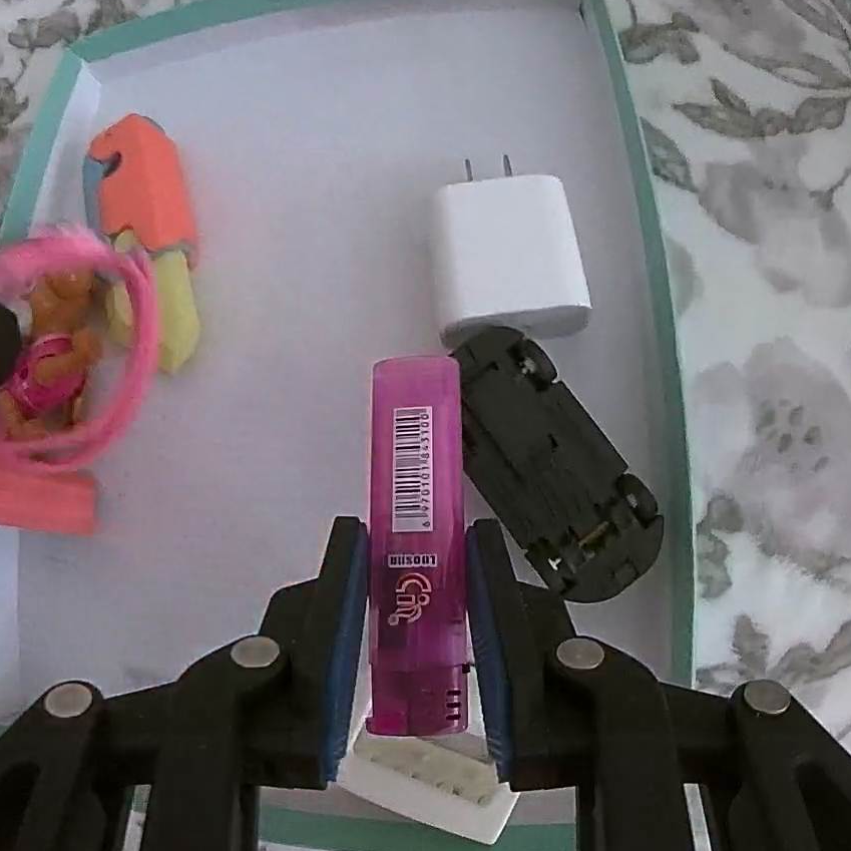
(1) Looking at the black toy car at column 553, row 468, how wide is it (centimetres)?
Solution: 3.4 cm or so.
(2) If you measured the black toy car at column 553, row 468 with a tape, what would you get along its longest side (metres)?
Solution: Around 0.076 m, longest side.
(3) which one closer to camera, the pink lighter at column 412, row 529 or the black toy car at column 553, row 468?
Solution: I'd say the pink lighter.
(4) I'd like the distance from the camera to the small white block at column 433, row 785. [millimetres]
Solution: About 129 mm from the camera.
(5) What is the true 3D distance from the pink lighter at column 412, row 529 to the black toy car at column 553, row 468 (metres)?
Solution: roughly 0.047 m
